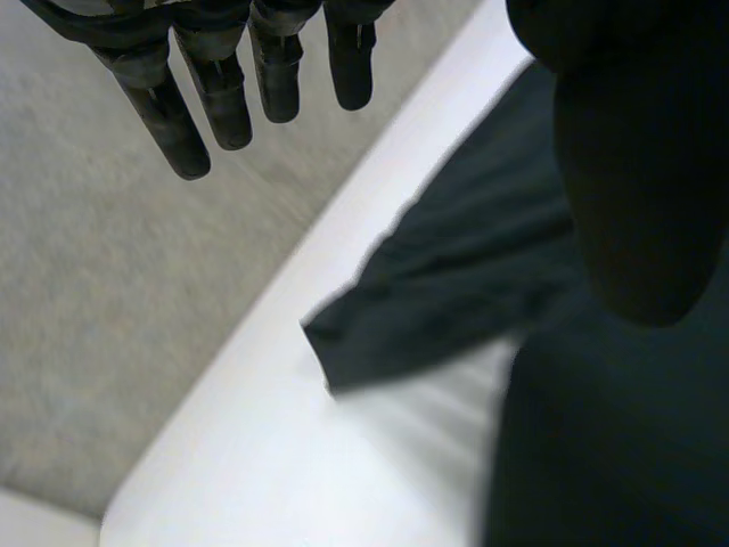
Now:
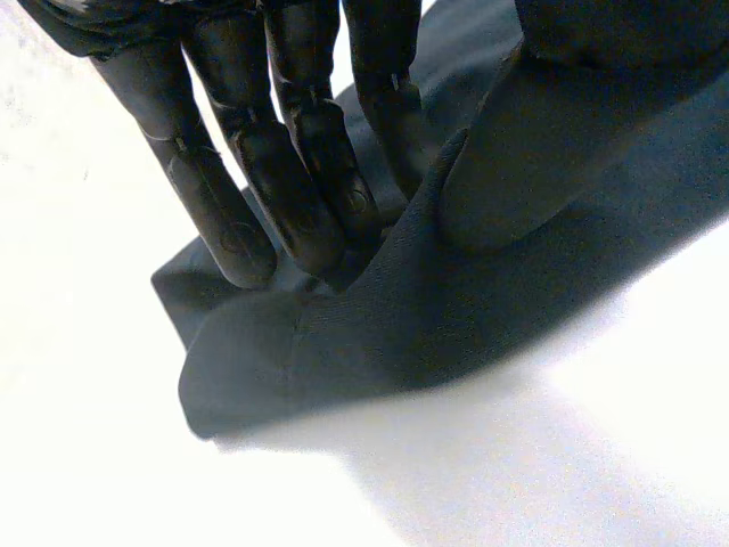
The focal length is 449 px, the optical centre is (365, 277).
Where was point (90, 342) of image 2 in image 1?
[256, 341]
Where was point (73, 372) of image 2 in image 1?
[249, 359]
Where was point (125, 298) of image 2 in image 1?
[274, 313]
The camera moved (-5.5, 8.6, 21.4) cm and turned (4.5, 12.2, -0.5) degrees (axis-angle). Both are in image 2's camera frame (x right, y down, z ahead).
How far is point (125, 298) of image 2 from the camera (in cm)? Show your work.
In image 1: (274, 313)
Lens distortion: small
Corrected for the turn = (274, 313) rotated by (-4.5, -12.2, 0.5) degrees = (166, 351)
Parallax in y = 351 - 298 = 53 px
Pixels from centre = 351 - 277 = 74 px
Depth = (focal length × move down - pixels from centre × move ahead) / parallax = (449 × 8.6 - 74 × 21.4) / 53 = (3861.4 - 1583.6) / 53 = 2277.8 / 53 = 43.0 cm
